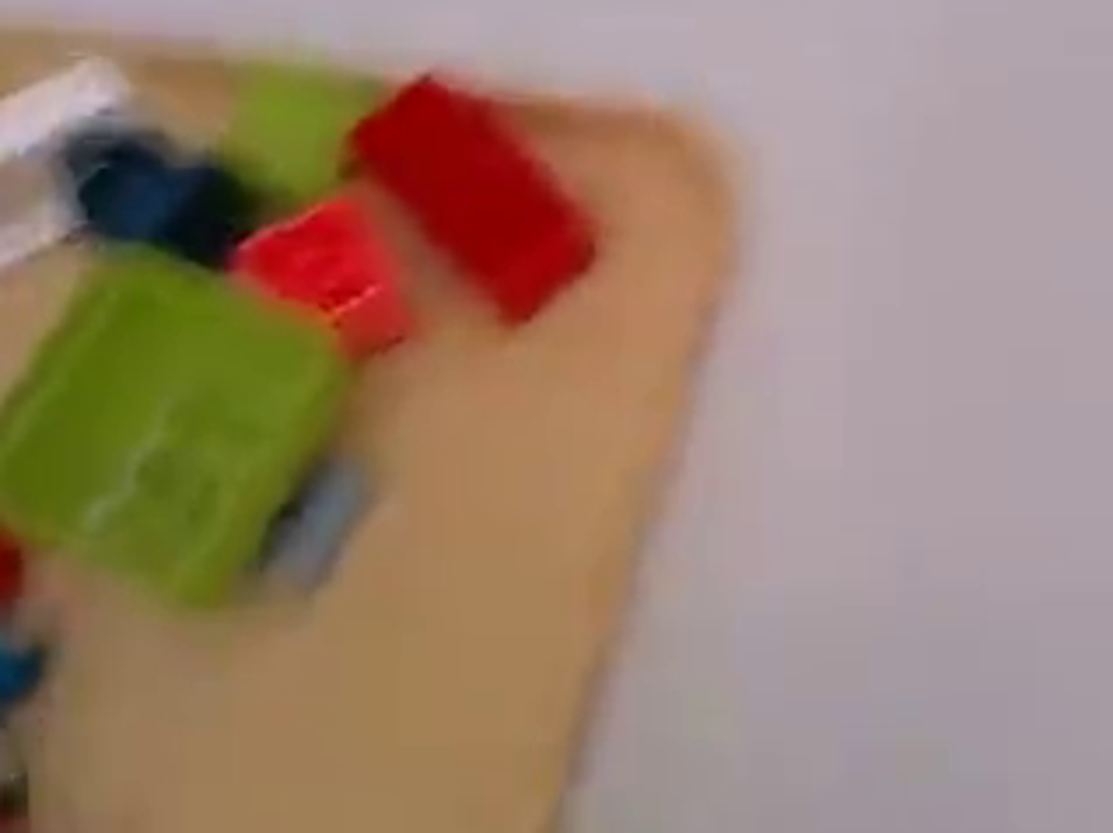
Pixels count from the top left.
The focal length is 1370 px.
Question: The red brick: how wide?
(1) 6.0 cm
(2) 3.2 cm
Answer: (2) 3.2 cm

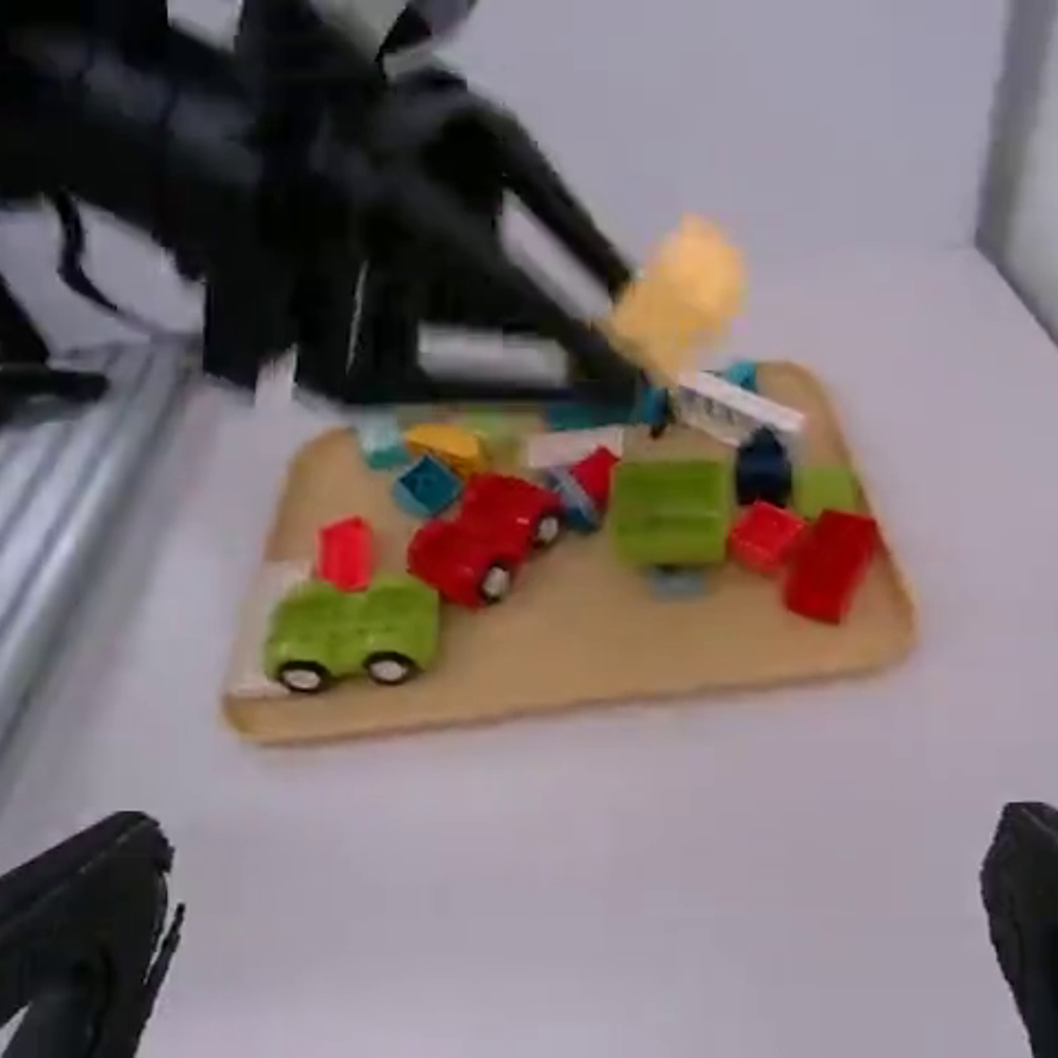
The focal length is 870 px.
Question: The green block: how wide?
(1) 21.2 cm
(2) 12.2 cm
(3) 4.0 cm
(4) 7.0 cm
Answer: (4) 7.0 cm

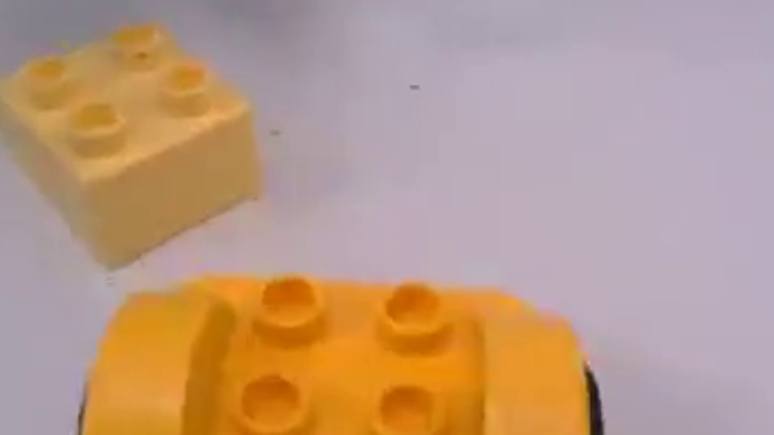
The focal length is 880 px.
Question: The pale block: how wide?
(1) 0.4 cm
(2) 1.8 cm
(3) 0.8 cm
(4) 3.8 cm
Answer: (4) 3.8 cm

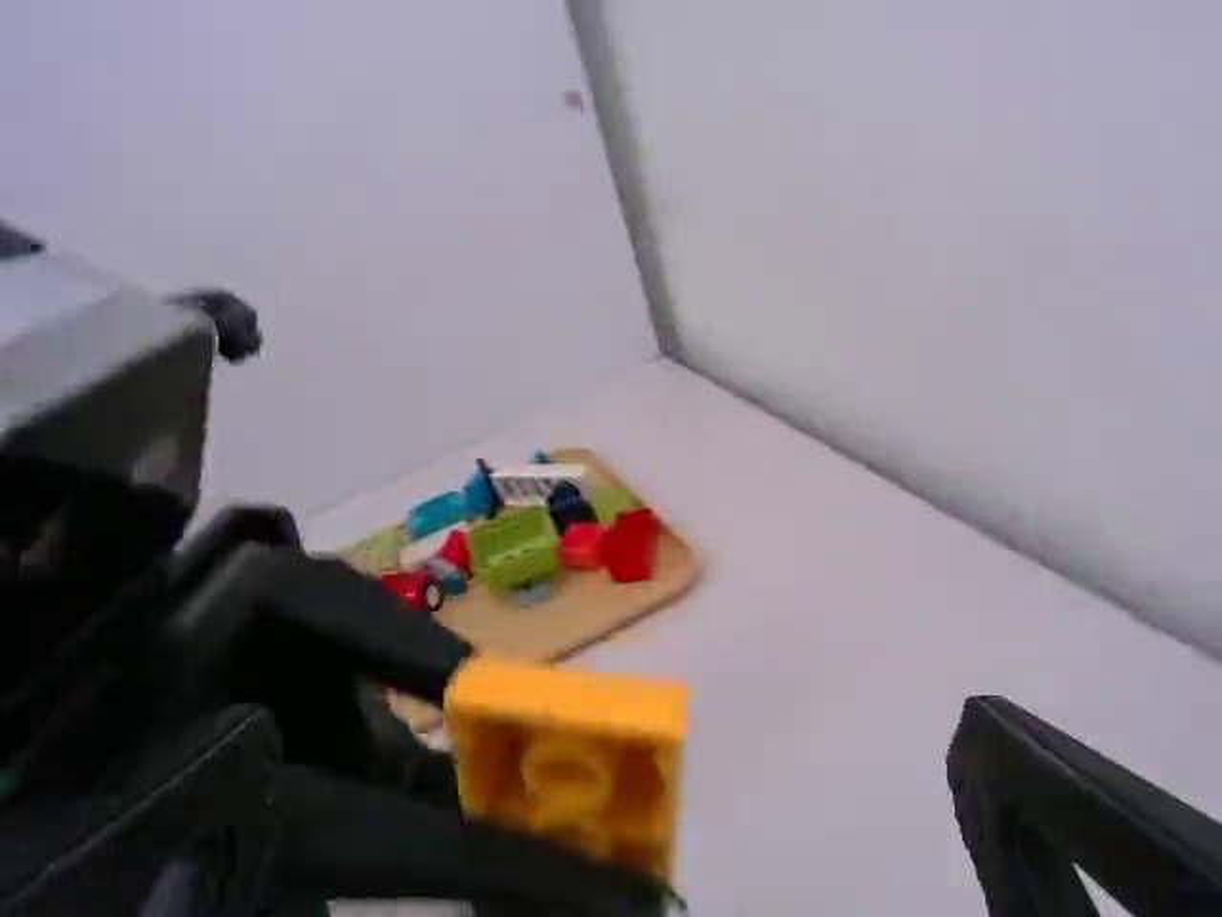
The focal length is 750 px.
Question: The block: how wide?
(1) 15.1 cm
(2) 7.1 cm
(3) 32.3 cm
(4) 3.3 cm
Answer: (4) 3.3 cm

